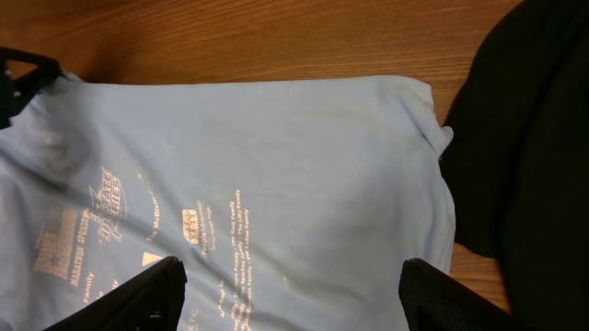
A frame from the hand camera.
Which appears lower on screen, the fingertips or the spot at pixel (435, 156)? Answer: In the photo, the fingertips appear lower than the spot at pixel (435, 156).
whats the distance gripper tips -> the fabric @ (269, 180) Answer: About 26.4 cm from the fabric @ (269, 180).
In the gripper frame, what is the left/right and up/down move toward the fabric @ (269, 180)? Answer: The gripper should go 2.9 cm left and 9.5 cm down.
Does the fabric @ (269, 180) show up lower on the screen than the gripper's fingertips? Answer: No.
